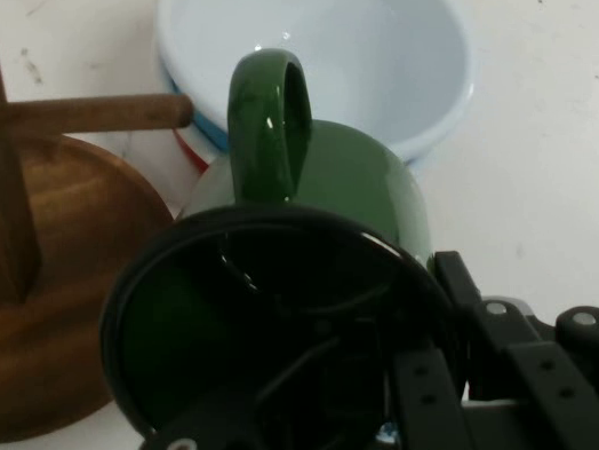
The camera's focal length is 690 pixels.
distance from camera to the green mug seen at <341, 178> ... 16.9 centimeters.
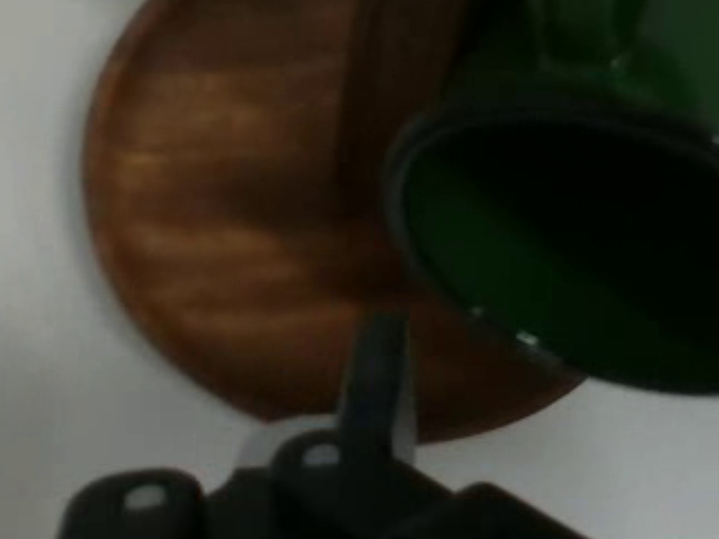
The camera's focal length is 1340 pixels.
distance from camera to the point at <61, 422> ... 29.3 centimeters.
